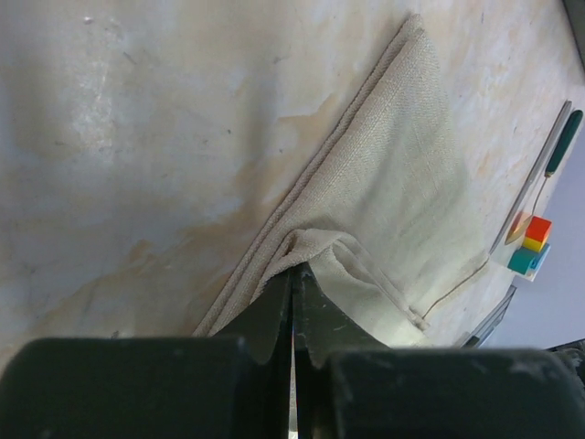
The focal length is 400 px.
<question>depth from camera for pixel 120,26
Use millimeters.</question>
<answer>Roughly 79 millimetres.</answer>
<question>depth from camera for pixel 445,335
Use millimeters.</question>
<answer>Roughly 445 millimetres.</answer>
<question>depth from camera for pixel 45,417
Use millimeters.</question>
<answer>Roughly 29 millimetres.</answer>
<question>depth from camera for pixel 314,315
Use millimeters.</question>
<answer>Roughly 92 millimetres.</answer>
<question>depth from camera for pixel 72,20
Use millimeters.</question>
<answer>Roughly 73 millimetres.</answer>
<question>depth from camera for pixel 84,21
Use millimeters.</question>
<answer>Roughly 75 millimetres.</answer>
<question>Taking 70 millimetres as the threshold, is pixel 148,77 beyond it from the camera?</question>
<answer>Yes.</answer>
